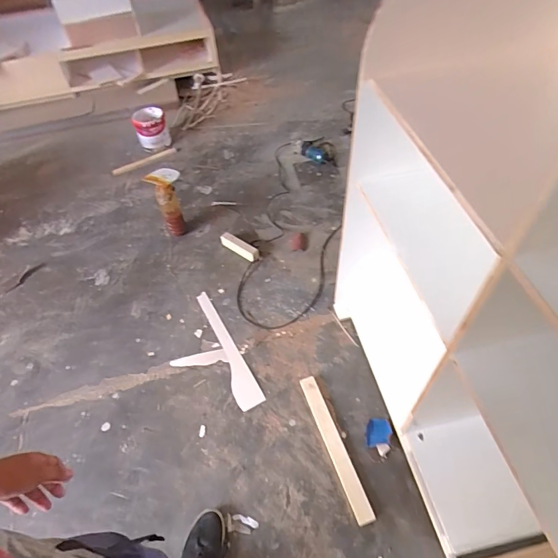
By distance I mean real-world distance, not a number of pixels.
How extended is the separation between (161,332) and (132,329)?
12.1 cm

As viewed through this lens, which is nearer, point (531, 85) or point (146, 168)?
point (531, 85)

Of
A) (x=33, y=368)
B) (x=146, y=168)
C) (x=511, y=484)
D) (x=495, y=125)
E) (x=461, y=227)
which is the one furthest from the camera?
(x=146, y=168)

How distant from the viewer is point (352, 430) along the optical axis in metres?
1.331

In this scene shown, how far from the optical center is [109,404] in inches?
56.19

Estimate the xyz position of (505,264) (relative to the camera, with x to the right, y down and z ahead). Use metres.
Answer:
(0.342, -0.023, 0.598)

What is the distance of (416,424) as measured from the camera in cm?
120.5

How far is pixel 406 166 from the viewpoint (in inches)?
46.55

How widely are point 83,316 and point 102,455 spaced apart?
61.3 cm

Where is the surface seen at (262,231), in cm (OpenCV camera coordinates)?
(-7.9, -23.2, 193.5)

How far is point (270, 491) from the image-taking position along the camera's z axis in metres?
1.218

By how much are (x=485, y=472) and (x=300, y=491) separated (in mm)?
534

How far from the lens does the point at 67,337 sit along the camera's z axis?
1593mm

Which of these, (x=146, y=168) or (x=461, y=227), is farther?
(x=146, y=168)

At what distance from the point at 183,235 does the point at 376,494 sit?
1378 mm

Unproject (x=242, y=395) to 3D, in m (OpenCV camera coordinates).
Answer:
(-0.129, 0.416, 1.416)

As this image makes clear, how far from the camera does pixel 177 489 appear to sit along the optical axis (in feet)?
4.017

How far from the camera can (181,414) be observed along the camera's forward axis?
1392mm

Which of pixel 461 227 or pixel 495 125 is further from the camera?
pixel 461 227

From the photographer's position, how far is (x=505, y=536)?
1.032 m

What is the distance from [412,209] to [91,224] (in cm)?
159.5

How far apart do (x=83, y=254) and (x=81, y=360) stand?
57.5cm

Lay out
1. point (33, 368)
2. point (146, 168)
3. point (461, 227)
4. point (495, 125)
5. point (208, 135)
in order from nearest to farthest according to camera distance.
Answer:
point (495, 125) < point (461, 227) < point (33, 368) < point (146, 168) < point (208, 135)
